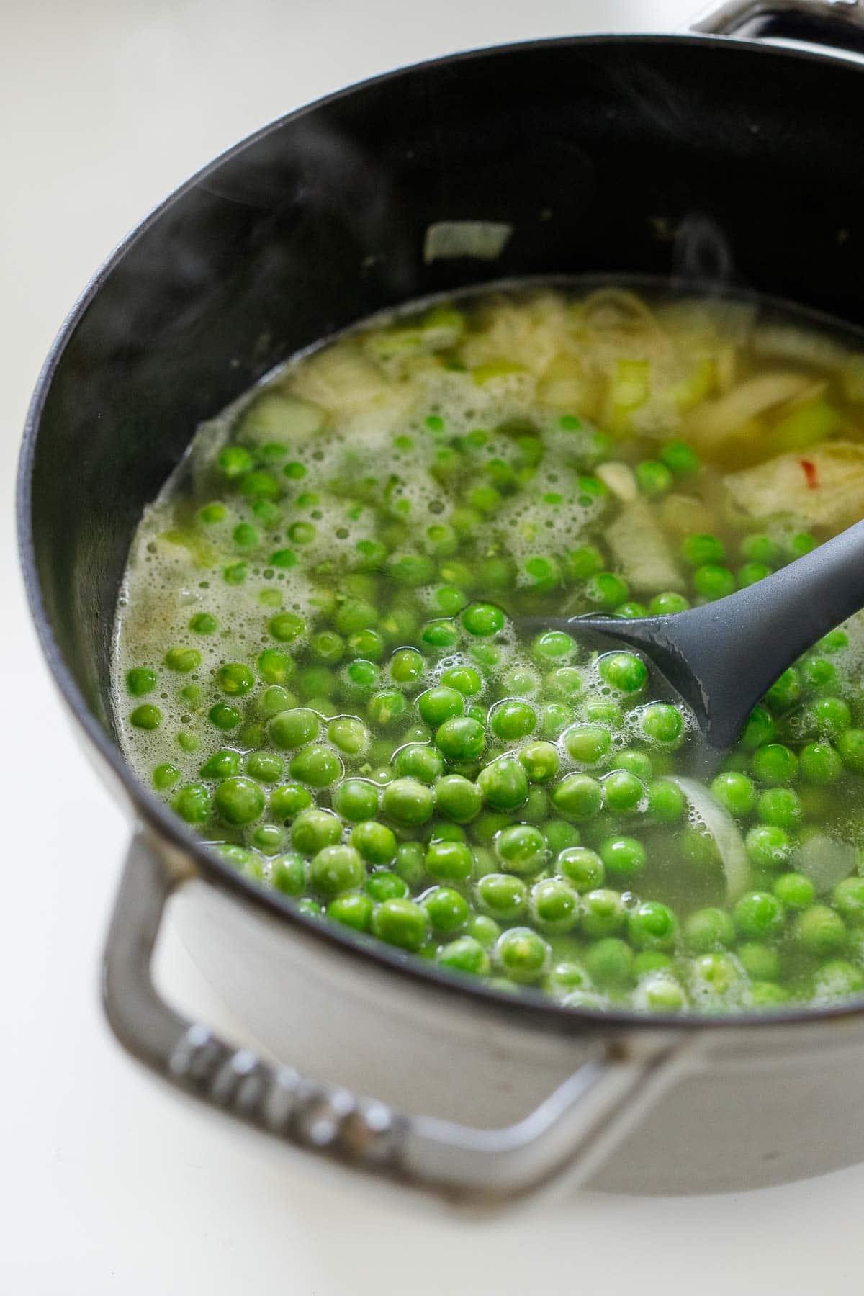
(1) quick check: the pot handle @ (341,1111) or the translucent onion slice @ (719,835) closer to cam?
Solution: The pot handle
(2) How far away does the spoon head @ (659,678) sit from the point where this was shot? A rough figure will do.
Solution: Approximately 44 centimetres
(3) Actual length of the pot handle @ (341,1111), please. A rough figure will do.
Solution: Approximately 8 centimetres
